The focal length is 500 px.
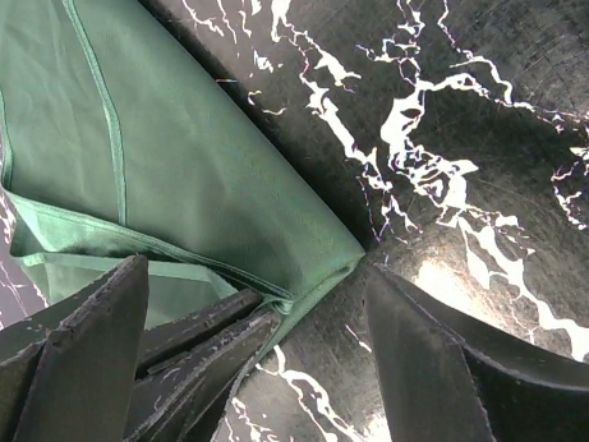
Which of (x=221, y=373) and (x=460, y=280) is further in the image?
(x=460, y=280)

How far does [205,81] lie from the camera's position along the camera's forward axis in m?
0.252

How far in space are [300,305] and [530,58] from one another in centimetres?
14.5

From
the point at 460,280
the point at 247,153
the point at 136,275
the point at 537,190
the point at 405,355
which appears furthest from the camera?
the point at 247,153

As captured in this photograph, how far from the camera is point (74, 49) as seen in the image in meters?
0.292

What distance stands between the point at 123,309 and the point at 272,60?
0.155m

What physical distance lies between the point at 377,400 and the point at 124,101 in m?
0.212

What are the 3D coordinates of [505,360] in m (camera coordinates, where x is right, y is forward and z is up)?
(0.033, 0.080, -0.022)

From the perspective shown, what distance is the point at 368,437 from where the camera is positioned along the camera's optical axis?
0.256 meters

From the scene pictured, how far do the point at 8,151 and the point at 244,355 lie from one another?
0.271 metres

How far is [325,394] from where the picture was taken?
0.868 ft

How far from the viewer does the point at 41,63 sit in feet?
1.072

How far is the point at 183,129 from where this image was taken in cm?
26.3

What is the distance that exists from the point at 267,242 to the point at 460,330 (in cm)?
16.0

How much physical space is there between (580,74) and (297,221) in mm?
125

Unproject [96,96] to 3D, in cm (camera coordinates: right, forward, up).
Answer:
(-12.0, 29.2, 7.5)

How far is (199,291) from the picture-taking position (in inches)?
11.17

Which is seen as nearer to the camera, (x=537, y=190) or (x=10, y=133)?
(x=537, y=190)

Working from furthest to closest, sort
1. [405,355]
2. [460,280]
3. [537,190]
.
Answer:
1. [460,280]
2. [537,190]
3. [405,355]

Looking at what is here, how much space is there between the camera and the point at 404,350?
0.369ft

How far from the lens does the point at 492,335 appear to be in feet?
0.309

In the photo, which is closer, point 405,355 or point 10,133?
point 405,355

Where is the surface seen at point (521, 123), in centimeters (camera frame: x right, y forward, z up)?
(8.3, 18.9, 3.6)
